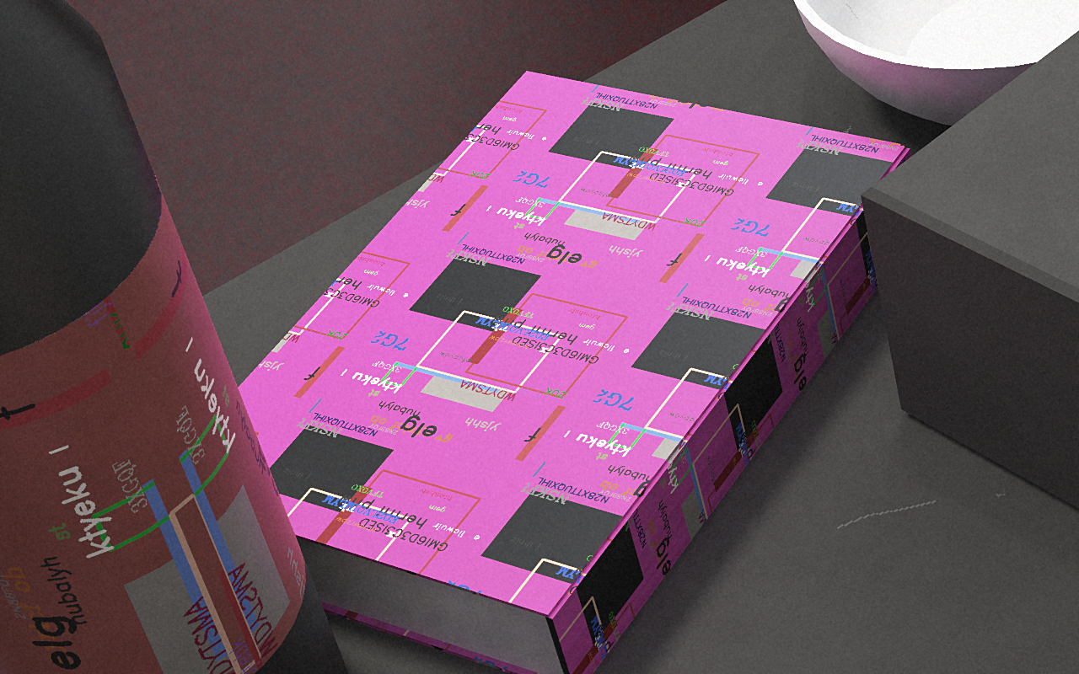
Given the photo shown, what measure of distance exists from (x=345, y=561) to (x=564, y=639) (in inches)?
2.50

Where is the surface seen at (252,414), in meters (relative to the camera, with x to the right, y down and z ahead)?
(-0.073, 0.020, 0.725)

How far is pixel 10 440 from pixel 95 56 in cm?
8.0

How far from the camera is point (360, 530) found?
2.243ft

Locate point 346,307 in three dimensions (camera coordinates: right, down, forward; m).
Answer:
(-0.051, -0.008, 0.750)

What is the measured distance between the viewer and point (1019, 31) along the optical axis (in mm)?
816

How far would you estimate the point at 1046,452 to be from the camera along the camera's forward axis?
669 mm

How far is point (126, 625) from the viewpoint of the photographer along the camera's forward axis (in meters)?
0.611

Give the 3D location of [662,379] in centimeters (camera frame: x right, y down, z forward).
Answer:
(3.0, 1.0, 70.1)

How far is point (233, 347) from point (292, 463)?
93 mm

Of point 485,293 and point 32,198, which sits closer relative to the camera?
point 32,198

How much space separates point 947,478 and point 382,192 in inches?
62.60

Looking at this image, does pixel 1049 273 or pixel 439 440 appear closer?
pixel 1049 273

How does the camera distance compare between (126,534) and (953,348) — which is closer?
(126,534)

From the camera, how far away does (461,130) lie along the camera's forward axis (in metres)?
2.300

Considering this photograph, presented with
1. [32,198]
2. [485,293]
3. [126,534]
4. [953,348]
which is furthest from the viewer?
[485,293]

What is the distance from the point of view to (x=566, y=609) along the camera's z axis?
65.3 centimetres

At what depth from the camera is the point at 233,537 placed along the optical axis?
2.031ft

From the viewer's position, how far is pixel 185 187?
232.5 cm

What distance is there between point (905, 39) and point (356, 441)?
0.220 metres

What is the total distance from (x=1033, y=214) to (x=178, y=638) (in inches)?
8.41

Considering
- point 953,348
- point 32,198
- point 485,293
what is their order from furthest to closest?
1. point 485,293
2. point 953,348
3. point 32,198

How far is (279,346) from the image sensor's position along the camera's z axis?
0.744 metres
